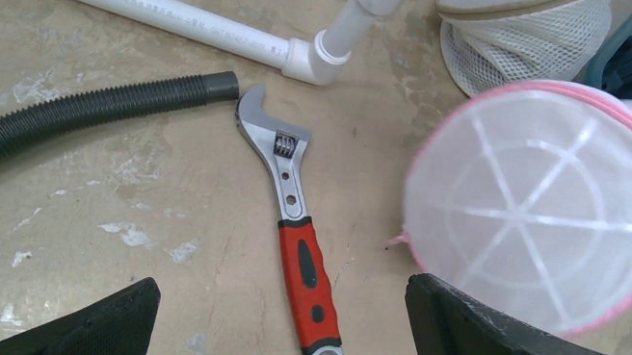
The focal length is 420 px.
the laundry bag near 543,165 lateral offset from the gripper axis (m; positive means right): 0.15
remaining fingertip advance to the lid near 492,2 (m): 0.31
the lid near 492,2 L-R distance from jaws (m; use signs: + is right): 0.17
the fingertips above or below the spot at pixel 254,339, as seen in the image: above
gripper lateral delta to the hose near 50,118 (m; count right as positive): -0.17
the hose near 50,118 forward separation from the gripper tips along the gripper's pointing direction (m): 0.15
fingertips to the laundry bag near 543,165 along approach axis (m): 0.10
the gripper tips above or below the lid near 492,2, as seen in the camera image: below
